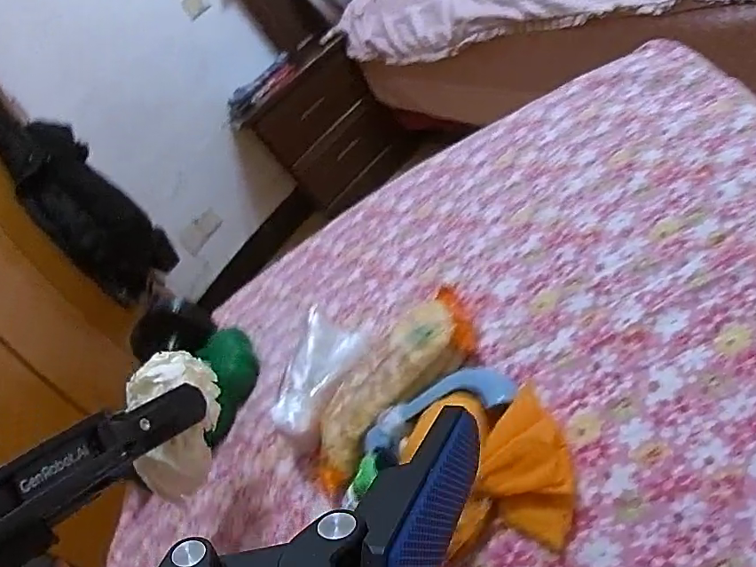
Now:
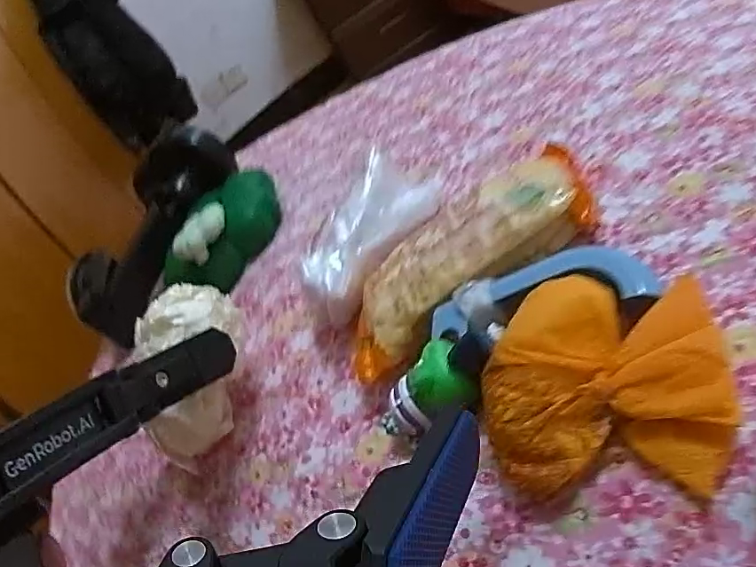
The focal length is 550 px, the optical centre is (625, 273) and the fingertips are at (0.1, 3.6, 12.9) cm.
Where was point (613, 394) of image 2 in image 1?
[484, 480]
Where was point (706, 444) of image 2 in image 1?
[553, 508]
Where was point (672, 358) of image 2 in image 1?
[518, 448]
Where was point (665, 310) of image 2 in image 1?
[513, 412]
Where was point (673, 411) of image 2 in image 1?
[525, 487]
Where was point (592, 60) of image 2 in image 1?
[480, 195]
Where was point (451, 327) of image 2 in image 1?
[378, 444]
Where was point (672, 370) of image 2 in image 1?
[518, 457]
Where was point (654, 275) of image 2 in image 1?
[515, 384]
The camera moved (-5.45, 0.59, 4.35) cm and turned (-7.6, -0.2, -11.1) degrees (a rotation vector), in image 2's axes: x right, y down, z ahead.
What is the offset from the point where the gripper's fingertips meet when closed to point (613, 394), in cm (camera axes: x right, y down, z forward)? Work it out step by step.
Match in image 1: (484, 480)
Lens distortion: too large to triangulate
Depth by eye ≈ 13.6 cm
Right of the camera = (x - centre x) × depth / focal length = (613 - 625) × 13.6 / 550 = -0.3 cm
Down from the camera = (y - centre y) × depth / focal length = (394 - 273) × 13.6 / 550 = 3.0 cm
Offset = (right, down, depth) - fingertips = (-0.3, 3.0, 13.6) - (0.1, 3.6, 12.9) = (-0.4, -0.6, 0.7) cm
Would the fingertips close on that exact spot? maybe
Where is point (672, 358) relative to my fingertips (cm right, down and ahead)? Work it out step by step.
Match in image 1: (518, 448)
Lens distortion: small
With the camera's turn undone = (518, 448) rotated by (7.6, 0.2, 11.1) degrees = (499, 348)
Disparity in x = 499 - 672 = -173 px
Pixels from centre = 499 - 625 = -126 px
Depth = (focal length × move right - pixels from centre × move ahead) / disparity = (550 × (-5.45) - (-126) × 4.35) / (-173) = (-2997.5 - (-548.1)) / (-173) = -2449.4 / (-173) = 14.2 cm
Right of the camera = (x - centre x) × depth / focal length = (672 - 625) × 14.2 / 550 = 1.2 cm
Down from the camera = (y - centre y) × depth / focal length = (358 - 273) × 14.2 / 550 = 2.2 cm
Offset = (right, down, depth) - fingertips = (1.2, 2.2, 14.2) - (0.1, 3.6, 12.9) = (1.1, -1.4, 1.3) cm
Would the fingertips close on that exact spot? no
